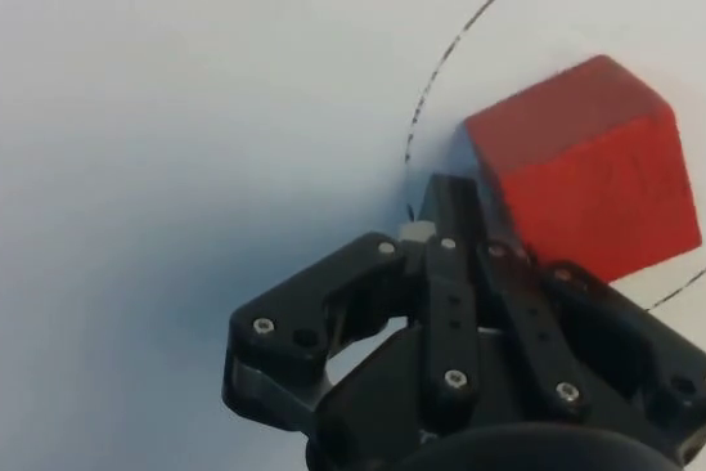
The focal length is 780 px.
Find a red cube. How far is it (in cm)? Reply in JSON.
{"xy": [581, 153], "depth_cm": 20.0}
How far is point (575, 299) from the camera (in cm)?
18.8
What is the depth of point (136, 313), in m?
0.301
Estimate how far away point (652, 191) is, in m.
0.207
